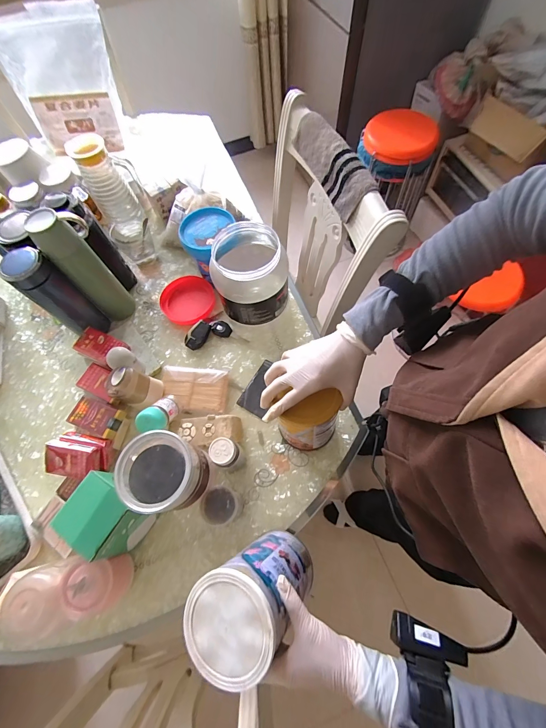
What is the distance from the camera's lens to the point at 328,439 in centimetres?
55.0

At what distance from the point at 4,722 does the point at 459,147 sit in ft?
8.609

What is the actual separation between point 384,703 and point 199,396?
1.503 feet

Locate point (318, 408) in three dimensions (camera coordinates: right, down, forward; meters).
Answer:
(0.061, 0.059, 0.415)

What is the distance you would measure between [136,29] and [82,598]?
5.929 ft

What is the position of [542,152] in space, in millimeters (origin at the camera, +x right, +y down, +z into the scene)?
(935, -733, 1075)

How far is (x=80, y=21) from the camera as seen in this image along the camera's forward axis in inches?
24.46

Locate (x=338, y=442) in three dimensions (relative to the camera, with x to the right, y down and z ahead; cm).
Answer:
(11.7, 13.9, 55.2)

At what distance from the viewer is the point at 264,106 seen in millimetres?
1731

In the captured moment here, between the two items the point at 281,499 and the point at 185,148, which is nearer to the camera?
the point at 281,499

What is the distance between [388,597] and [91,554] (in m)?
1.003

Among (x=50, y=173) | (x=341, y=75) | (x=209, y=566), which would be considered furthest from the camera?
(x=341, y=75)

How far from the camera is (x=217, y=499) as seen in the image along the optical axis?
1.549ft

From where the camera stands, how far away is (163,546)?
19.79 inches

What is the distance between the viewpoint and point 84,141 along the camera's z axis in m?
0.621

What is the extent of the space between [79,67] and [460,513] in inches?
40.56

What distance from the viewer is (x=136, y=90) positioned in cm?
140.7

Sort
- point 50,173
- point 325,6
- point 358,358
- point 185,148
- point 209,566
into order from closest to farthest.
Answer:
point 358,358
point 209,566
point 50,173
point 185,148
point 325,6

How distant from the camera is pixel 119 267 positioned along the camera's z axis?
2.146 ft

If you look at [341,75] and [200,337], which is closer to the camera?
[200,337]

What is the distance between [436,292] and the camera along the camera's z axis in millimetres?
365

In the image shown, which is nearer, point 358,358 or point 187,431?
point 358,358

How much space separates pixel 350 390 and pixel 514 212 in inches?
9.85
